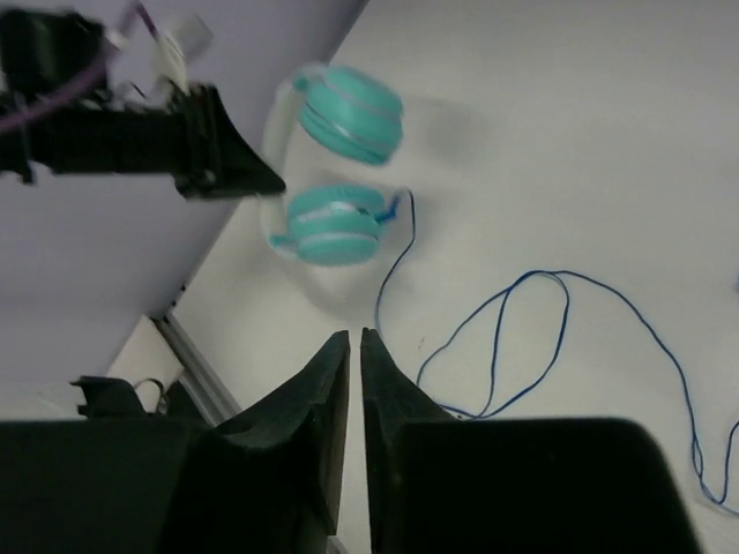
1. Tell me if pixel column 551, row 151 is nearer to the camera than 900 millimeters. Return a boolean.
true
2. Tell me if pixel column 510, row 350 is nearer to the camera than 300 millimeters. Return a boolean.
false
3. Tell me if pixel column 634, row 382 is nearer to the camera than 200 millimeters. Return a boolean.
false
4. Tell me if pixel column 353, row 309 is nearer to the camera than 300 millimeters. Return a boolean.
false
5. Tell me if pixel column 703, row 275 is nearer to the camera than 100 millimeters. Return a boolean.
false
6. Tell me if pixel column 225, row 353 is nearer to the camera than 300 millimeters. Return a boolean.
false
